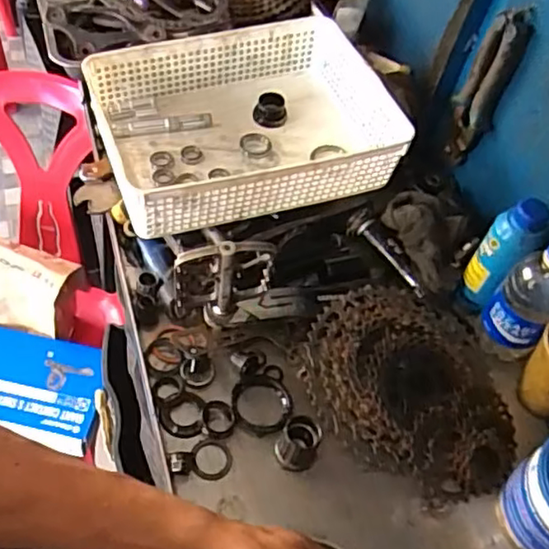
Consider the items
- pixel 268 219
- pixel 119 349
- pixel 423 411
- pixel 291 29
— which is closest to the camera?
pixel 423 411

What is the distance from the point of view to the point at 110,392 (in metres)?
0.926

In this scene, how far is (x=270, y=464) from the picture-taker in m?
0.595

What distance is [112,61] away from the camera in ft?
2.472

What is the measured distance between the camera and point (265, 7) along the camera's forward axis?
2.978 ft

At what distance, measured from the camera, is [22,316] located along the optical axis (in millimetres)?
1032

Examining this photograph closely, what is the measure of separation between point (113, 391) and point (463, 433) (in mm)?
516

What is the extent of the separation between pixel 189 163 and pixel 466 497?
0.466 metres

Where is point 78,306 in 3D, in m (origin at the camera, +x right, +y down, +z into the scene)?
(-0.369, 0.060, 1.145)

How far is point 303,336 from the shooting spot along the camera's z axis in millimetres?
668

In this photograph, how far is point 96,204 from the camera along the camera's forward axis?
73.0 cm

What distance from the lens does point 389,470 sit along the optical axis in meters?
0.612

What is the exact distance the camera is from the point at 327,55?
33.05 inches

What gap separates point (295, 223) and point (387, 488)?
0.299m

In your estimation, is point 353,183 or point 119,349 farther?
point 119,349

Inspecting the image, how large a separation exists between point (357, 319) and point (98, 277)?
85.4 cm

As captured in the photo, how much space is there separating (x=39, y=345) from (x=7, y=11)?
1.679 m

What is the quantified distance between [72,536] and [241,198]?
396mm

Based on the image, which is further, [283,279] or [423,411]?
[283,279]

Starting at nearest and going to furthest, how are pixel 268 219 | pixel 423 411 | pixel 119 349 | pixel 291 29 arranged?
pixel 423 411
pixel 268 219
pixel 291 29
pixel 119 349

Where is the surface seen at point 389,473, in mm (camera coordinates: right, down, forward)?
(107, 189, 611)

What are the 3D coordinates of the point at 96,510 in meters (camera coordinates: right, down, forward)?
(-0.114, 0.151, 0.389)

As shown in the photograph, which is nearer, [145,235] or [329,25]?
[145,235]
